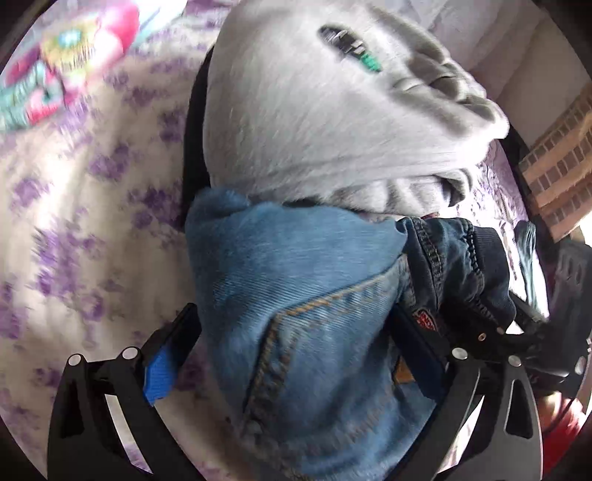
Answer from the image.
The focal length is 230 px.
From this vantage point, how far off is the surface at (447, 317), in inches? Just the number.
5.0
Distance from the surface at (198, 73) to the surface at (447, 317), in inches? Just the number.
12.5
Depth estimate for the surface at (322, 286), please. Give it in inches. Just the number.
3.2
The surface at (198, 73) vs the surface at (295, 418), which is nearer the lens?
surface at (295, 418)
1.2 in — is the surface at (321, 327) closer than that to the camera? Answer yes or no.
No.
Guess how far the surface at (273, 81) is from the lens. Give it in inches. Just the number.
2.8
